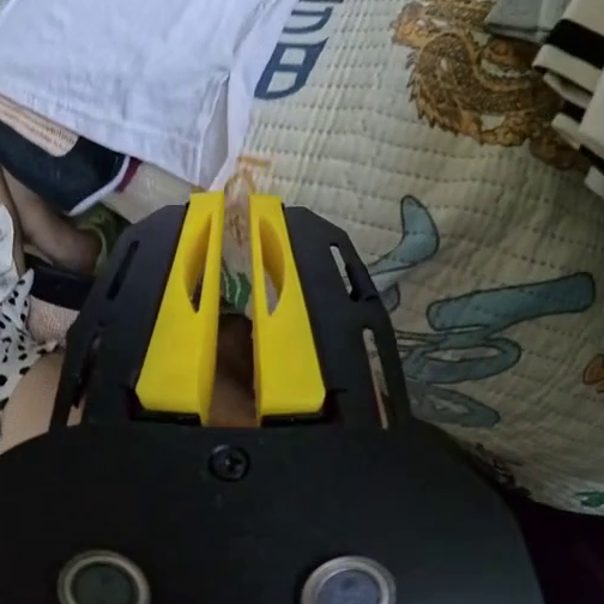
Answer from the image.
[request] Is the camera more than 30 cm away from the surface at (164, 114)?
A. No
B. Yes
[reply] A.
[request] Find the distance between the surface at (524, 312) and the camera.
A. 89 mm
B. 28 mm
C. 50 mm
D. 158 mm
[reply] D.
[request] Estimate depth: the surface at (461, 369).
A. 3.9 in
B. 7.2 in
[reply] B.
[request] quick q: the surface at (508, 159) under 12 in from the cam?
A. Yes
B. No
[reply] A.
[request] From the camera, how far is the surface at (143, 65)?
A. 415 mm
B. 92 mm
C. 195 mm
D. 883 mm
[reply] C.
